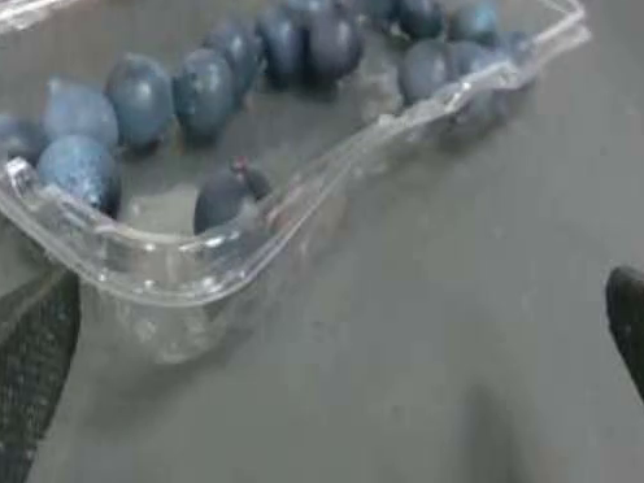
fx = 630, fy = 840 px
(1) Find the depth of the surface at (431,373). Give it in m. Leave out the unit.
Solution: 0.145
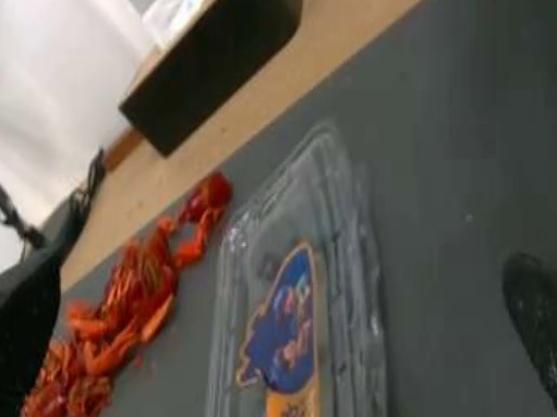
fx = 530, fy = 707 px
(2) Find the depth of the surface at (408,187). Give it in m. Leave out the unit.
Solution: 0.321
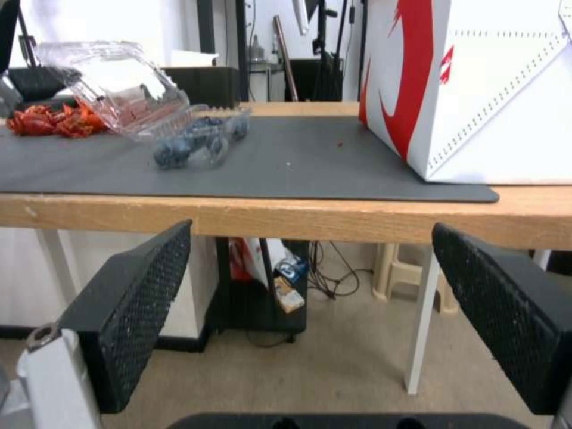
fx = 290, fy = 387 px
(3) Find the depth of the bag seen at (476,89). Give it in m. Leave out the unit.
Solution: 0.239
